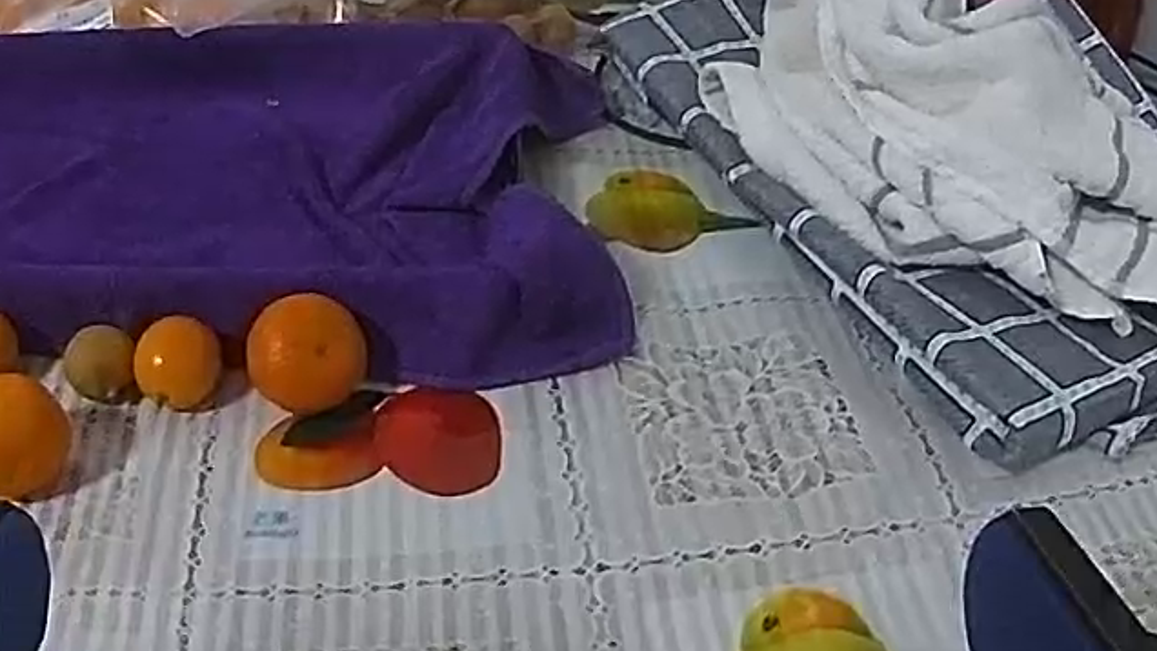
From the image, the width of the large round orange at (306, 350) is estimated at 4.1cm.
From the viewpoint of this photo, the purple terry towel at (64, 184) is 49.6cm away.
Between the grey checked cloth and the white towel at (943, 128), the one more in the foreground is the grey checked cloth.
